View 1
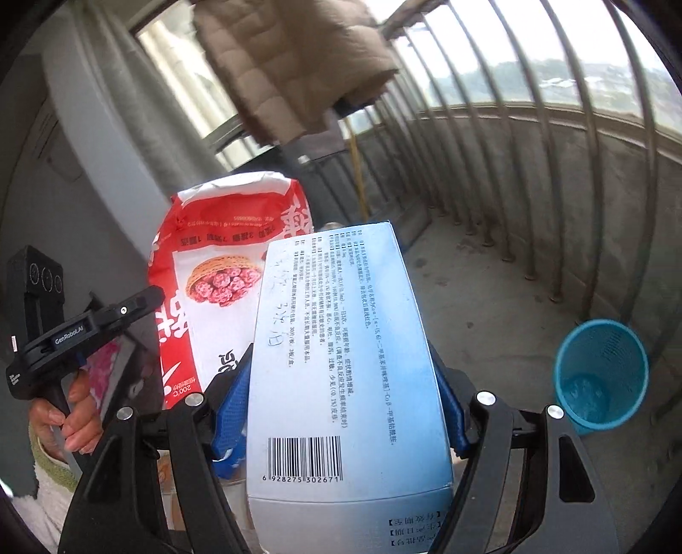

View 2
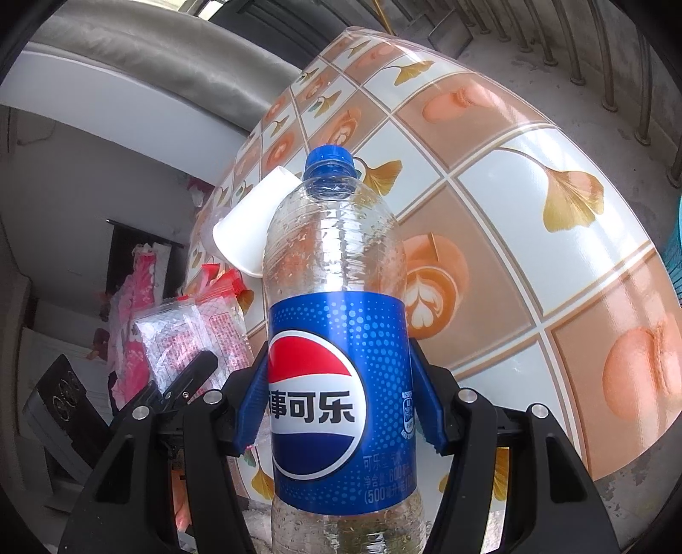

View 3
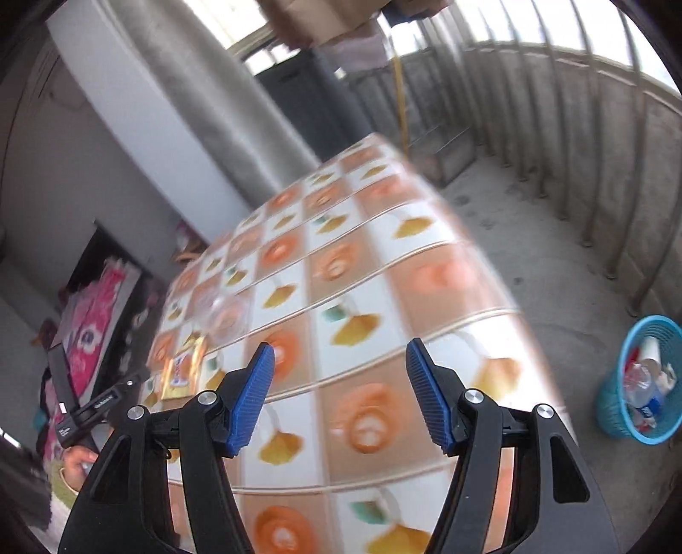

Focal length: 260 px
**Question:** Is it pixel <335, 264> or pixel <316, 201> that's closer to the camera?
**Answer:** pixel <335, 264>

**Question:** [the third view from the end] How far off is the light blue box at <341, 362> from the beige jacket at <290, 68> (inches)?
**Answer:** 36.8

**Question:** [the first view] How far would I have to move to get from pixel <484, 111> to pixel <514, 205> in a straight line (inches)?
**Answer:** 14.6

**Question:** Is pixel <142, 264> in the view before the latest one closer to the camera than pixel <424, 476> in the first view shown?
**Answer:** No.

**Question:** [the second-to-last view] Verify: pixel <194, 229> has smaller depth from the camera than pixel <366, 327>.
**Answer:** No.

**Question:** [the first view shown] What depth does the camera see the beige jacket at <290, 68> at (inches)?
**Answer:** 25.5

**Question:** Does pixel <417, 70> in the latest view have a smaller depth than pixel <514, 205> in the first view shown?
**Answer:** No.

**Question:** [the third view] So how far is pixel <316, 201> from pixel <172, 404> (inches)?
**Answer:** 16.8

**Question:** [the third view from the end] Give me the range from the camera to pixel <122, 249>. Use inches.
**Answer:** 59.3

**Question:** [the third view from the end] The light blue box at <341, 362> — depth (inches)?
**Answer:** 3.9

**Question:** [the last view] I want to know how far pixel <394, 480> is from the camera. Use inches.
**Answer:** 5.6

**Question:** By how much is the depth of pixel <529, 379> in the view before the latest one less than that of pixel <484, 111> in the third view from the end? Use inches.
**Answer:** 23.0

